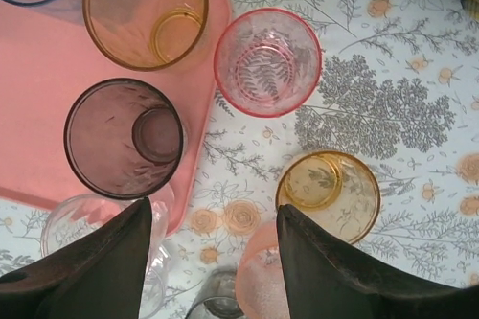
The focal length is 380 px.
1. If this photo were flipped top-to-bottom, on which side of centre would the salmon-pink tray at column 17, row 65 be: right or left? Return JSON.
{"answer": "left"}
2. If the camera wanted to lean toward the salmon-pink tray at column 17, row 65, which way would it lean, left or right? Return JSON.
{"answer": "left"}
